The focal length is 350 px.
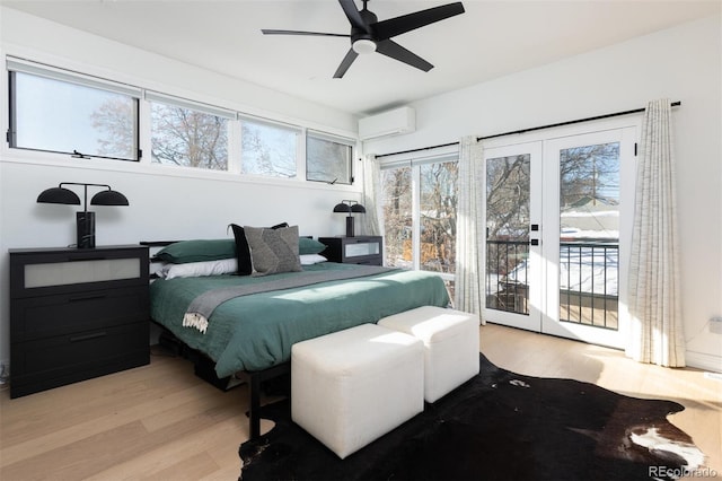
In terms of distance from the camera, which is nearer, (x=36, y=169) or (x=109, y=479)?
(x=109, y=479)

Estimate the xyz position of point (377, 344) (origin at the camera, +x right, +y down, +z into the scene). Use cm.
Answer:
(9, 57, 189)

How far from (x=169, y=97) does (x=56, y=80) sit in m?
0.84

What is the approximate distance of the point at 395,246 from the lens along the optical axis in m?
5.14

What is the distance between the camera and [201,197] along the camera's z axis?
3627mm

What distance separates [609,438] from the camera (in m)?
1.80

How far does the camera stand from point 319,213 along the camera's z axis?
479 cm

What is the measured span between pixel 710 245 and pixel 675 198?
0.45 m

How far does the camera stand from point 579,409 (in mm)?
2096

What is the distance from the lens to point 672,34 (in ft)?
9.46

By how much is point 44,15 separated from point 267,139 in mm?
2114

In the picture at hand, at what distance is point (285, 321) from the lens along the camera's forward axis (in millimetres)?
1918

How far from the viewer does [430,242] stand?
473 centimetres

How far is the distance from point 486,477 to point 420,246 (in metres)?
3.46

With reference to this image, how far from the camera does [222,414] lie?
208cm

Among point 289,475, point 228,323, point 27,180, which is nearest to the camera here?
point 289,475

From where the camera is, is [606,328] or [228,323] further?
[606,328]

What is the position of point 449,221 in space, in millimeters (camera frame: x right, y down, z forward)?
(1156, -243, 4523)

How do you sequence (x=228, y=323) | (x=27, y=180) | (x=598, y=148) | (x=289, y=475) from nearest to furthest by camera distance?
(x=289, y=475) < (x=228, y=323) < (x=27, y=180) < (x=598, y=148)

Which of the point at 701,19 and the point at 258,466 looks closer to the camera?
the point at 258,466

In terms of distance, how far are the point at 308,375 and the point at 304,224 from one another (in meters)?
3.01

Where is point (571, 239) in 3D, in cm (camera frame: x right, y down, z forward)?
(210, -1, 346)

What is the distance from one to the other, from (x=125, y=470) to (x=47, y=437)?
65cm
